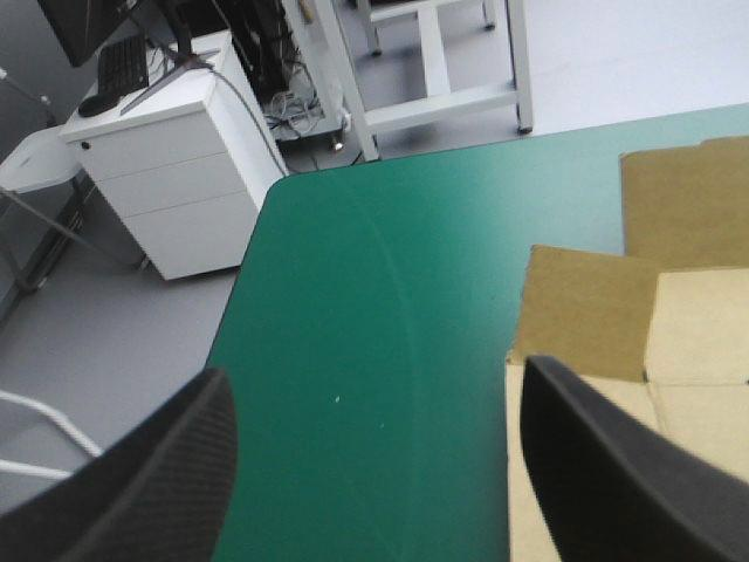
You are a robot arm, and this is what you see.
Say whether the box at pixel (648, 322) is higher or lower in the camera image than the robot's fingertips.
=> higher
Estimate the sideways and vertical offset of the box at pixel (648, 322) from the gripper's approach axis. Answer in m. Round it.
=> right 0.19 / down 0.11
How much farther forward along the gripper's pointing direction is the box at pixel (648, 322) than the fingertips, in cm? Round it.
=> 25
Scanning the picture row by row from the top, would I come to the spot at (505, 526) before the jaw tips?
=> no
